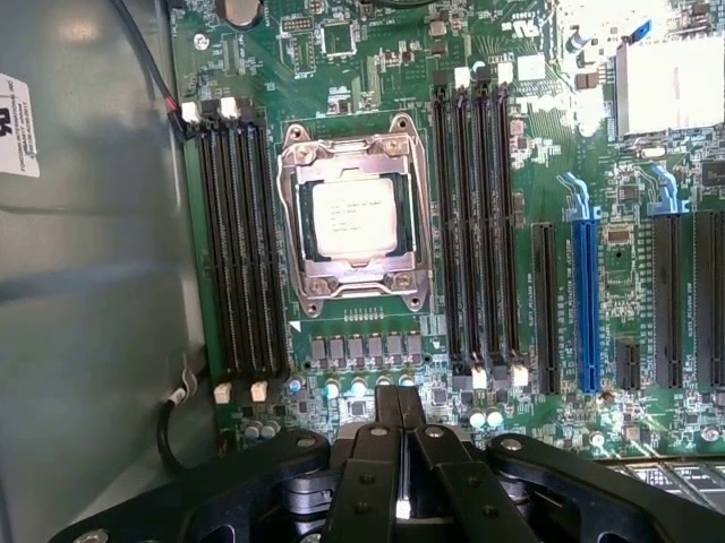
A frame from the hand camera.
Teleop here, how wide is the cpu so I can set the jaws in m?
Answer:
0.042 metres
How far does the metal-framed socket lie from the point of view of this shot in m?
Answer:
0.239 metres
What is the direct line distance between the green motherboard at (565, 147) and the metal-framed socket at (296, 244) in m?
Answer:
0.148 metres
